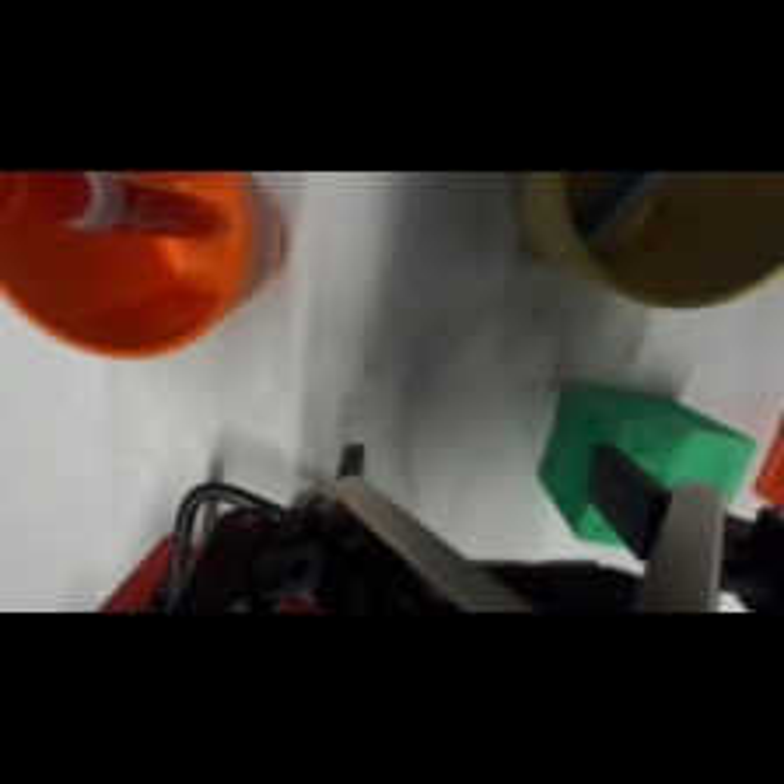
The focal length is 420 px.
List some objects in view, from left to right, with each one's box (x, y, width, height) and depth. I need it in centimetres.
orange cup: [0, 172, 284, 188], 16.1 cm
red marker: [0, 172, 220, 70], 10.5 cm
yellow cup: [522, 172, 262, 136], 14.5 cm
green block: [539, 385, 217, 161], 16.3 cm
blue pen: [574, 172, 102, 73], 15.5 cm

